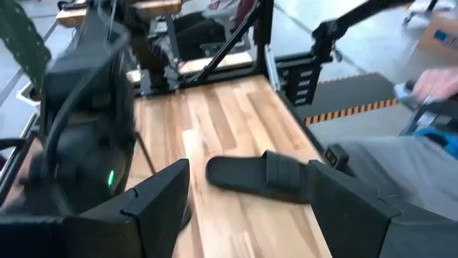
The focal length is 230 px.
offset from gripper axis to the black slide at (269,175): Right: 6.7 centimetres; down: 19.0 centimetres.
lateral correction for the strap: Right.
